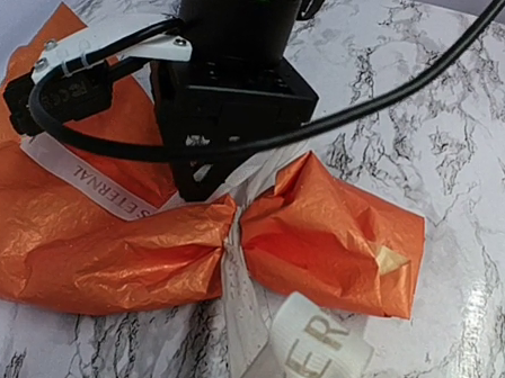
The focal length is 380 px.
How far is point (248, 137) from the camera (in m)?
0.169
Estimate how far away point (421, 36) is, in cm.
41.3
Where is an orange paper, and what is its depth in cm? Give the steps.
Pixel: (324, 240)
Edges: (256, 201), (413, 292)
Span in pixels = √((413 - 256)² + (292 - 201)²) = 181 px
Actual span ≈ 10.4 cm
Distance from the camera = focal length × actual span / span in pixels = 380 × 10.4 / 181 = 21.8 cm
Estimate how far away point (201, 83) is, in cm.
14.5
